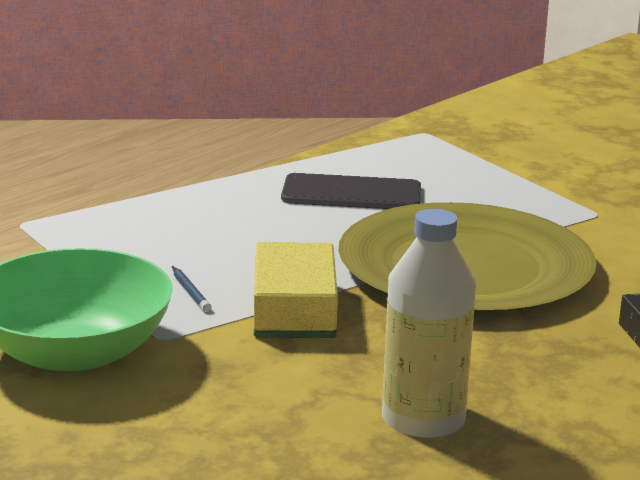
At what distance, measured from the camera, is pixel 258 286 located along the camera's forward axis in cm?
121.7

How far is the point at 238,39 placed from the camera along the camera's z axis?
408.1cm

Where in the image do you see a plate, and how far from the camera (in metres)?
[490, 246], 1.393 metres

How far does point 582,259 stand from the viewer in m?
1.349

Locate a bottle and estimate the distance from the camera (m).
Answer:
(429, 332), 1.051 m

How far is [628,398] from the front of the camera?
1148 mm

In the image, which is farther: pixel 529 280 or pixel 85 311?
pixel 529 280

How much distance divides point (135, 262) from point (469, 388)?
11.87 inches

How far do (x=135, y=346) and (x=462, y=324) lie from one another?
0.266 meters

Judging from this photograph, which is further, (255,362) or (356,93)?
(356,93)

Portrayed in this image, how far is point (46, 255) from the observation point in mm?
1241

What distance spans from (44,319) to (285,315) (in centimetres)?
20.3

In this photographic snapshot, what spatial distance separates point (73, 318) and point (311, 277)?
0.668 feet

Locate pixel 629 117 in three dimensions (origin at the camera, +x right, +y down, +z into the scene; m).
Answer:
(0.373, -0.148, 1.762)

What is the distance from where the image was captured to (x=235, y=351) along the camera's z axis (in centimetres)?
120.1

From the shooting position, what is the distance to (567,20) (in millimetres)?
4098

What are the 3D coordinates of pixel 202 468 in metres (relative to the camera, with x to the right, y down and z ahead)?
(-0.084, 0.163, 1.041)

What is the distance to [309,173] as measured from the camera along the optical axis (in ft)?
5.059

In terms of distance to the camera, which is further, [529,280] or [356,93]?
[356,93]
